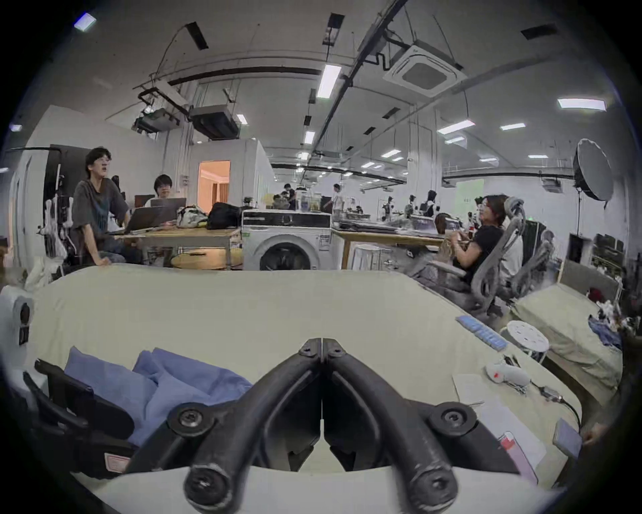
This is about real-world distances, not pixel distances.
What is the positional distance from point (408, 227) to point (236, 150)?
225.21 inches

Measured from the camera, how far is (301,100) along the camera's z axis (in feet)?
17.981

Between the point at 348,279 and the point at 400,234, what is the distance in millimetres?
723

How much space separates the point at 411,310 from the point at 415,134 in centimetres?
692.1

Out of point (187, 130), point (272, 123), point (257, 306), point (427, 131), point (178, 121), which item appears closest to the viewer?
point (257, 306)

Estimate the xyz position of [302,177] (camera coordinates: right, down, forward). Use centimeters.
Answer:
(-82.9, -351.2, 789.9)

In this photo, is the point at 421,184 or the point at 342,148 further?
the point at 342,148

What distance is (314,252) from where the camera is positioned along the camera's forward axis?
1256 mm

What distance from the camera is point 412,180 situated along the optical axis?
5615mm

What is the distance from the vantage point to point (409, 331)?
1.557ft

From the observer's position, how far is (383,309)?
602 mm

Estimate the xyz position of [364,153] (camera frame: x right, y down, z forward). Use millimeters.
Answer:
(2038, -4810, 7812)

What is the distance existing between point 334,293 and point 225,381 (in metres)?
0.510

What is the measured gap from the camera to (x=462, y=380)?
271mm

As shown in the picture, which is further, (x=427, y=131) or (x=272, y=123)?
(x=272, y=123)

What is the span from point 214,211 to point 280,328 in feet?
3.025

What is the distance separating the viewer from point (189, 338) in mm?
357

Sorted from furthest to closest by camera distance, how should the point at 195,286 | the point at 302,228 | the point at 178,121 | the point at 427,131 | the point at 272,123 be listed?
the point at 272,123, the point at 427,131, the point at 178,121, the point at 302,228, the point at 195,286

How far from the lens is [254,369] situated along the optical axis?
12.34 inches

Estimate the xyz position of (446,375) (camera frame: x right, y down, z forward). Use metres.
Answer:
(0.269, 0.254, 0.296)

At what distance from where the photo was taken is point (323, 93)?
3.009 meters

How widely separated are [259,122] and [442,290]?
29.323 ft

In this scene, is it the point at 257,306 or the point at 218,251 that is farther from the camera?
the point at 218,251
